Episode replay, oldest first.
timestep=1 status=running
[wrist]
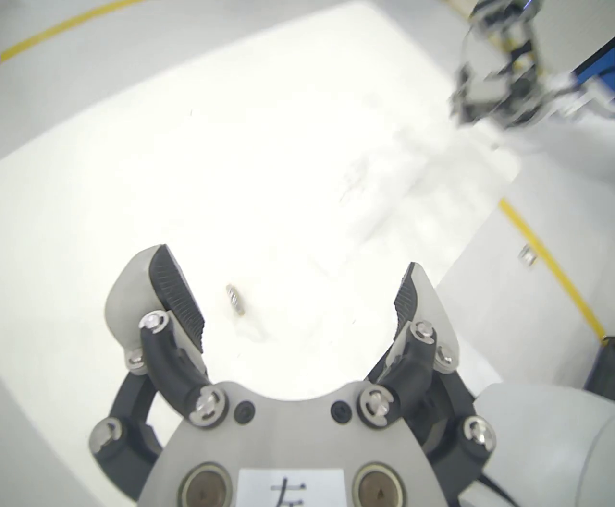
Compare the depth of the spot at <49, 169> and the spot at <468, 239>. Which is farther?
The spot at <468, 239>
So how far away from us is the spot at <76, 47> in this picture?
13.5 in
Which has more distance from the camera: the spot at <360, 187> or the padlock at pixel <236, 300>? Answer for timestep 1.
The spot at <360, 187>
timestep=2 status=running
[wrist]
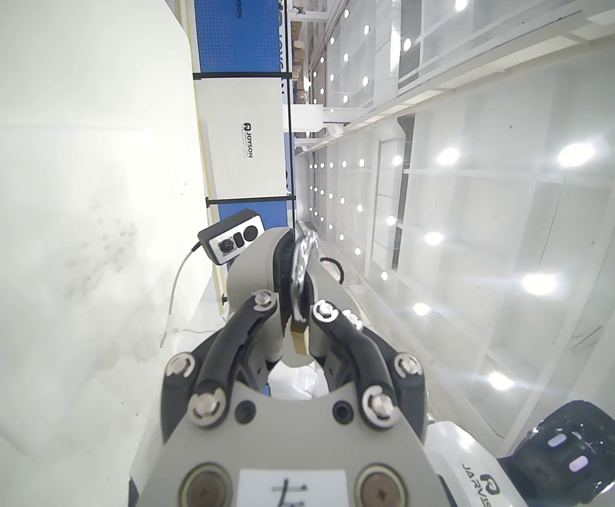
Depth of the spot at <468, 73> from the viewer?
164.0 in
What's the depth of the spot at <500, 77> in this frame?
158.7 in
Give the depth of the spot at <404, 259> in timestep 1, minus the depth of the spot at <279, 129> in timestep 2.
-88.3 in
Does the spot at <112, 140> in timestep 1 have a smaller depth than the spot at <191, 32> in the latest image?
Yes
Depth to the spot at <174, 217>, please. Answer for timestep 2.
16.0 in
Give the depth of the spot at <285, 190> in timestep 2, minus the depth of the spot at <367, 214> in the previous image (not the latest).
100.0 in
